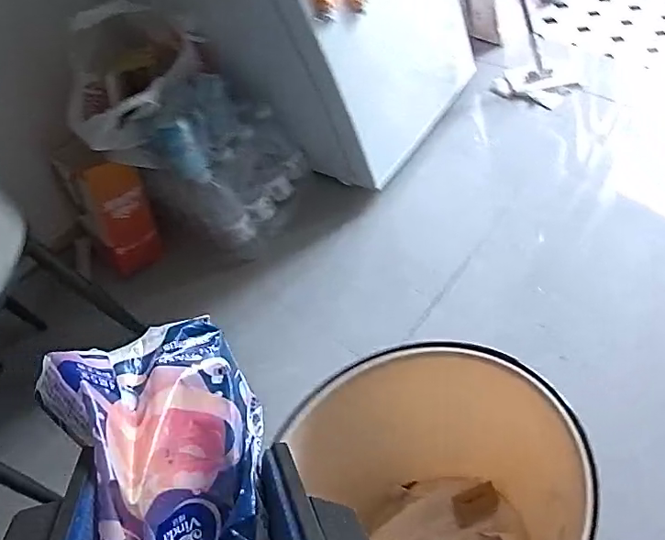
Prompt: Let me know whether the bin at 438,410 is farther from the camera than 80 cm. Reply YES or NO.
Response: NO

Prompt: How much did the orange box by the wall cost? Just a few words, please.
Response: Can't tell from the photo.

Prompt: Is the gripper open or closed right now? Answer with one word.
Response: Closed

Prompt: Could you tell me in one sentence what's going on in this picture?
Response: A gripper holds a crumpled, colourful Vinda packet beside an open round bin on a shiny grey tiled floor, with bags of plastic bottles and an orange box near a white cabinet or appliance behind.

Prompt: From where the camera stands, is the spot at pixel 59,378 or the spot at pixel 207,228 closer?
Response: The spot at pixel 59,378

